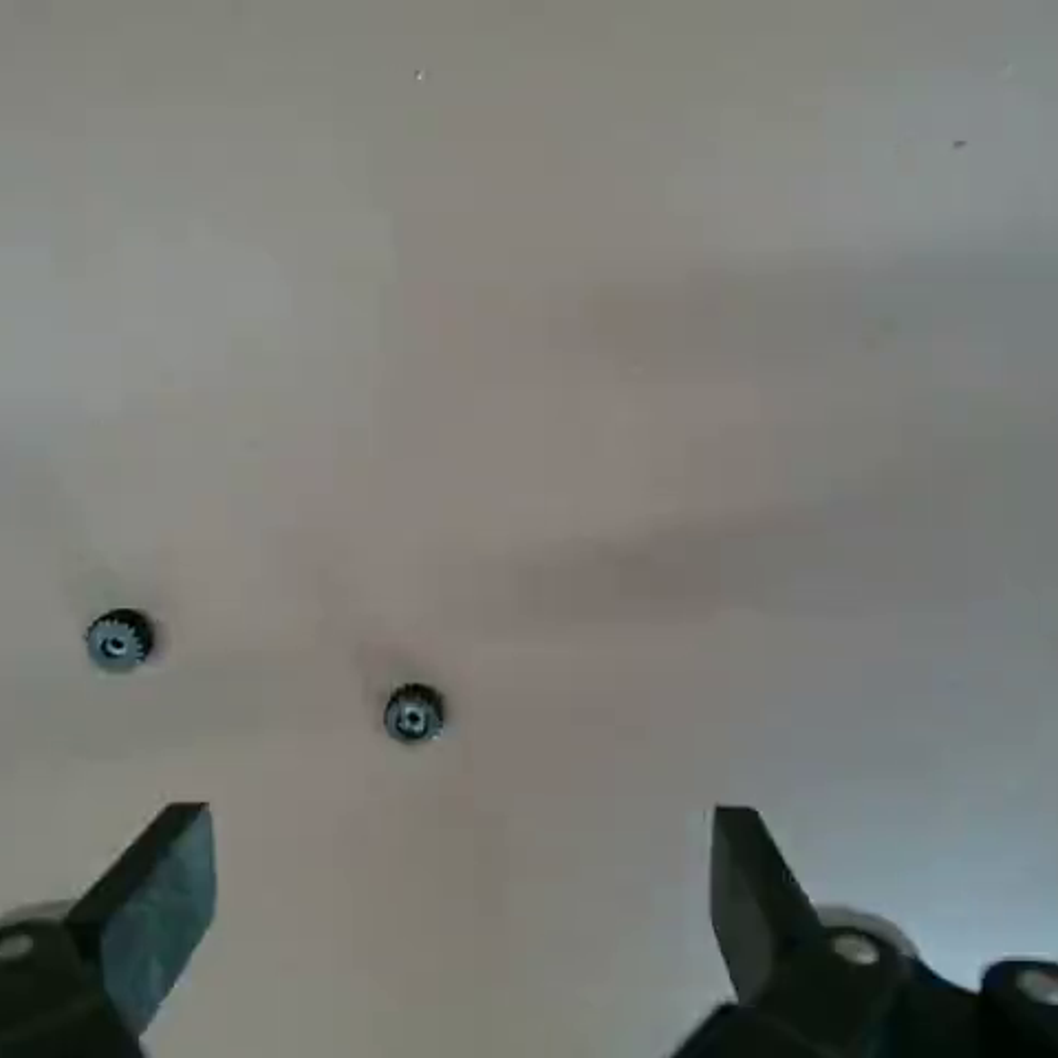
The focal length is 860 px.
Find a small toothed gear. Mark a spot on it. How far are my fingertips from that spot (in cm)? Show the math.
Where the fingertips would meet: at (467, 818), depth ≈ 15.6 cm
Small toothed gear: at (124, 633), depth ≈ 30.2 cm
Ahead = object depth − fingertip depth = 30.2 − 15.6 = 14.6 cm
Right of the fingertips ≈ -13.0 cm
Down from the fingertips ≈ -1.8 cm
Straight-line distance = √(ahead² + right² + down²) = √(14.6² + (-13.0)² + (-1.8)²) = 19.6 cm
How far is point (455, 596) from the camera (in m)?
0.310
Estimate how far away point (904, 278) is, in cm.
28.4
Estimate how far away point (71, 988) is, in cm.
8.6
